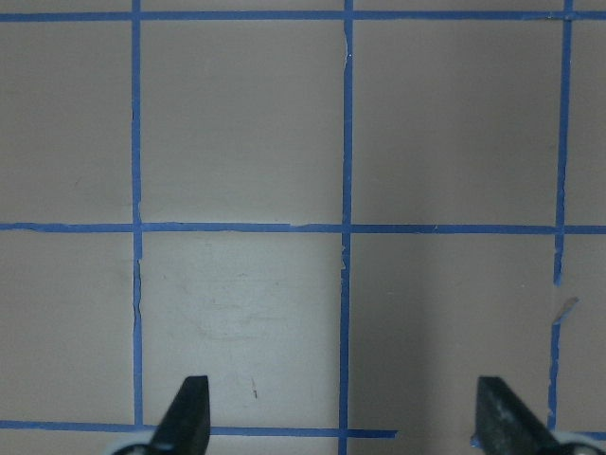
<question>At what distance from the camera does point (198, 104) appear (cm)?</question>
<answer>about 50.3 cm</answer>
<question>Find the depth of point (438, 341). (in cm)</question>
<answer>about 50.9 cm</answer>
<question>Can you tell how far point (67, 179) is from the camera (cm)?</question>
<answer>about 51.0 cm</answer>
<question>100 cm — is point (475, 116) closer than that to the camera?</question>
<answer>yes</answer>
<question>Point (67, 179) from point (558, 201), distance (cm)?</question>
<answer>about 56.6 cm</answer>
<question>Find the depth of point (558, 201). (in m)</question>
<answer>about 0.499 m</answer>
